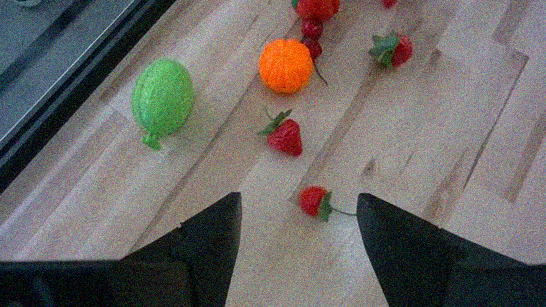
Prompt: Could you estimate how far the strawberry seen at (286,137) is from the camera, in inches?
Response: 9.6 in

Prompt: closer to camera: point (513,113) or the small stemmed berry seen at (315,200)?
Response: The small stemmed berry seen at (315,200)

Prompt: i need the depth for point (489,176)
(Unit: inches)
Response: 10.1 in

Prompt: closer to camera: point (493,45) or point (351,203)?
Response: Point (351,203)

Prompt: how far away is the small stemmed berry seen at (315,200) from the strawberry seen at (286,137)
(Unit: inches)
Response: 2.4 in

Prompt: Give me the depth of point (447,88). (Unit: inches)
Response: 11.1 in

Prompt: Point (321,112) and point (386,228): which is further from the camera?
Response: Point (321,112)

